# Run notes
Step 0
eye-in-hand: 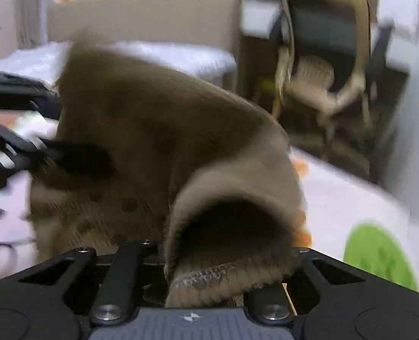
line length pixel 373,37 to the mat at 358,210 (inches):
32
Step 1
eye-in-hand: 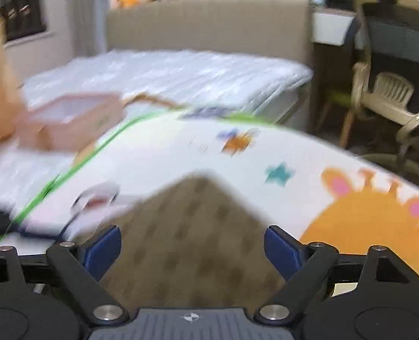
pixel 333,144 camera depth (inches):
60
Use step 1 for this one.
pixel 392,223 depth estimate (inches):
12
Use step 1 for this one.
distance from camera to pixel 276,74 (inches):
37
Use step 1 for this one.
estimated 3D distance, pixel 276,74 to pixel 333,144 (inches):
30
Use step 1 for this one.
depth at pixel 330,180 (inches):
15
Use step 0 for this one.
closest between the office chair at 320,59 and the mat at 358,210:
mat
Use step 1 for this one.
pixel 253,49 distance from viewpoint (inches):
51
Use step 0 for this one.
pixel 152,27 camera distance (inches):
54
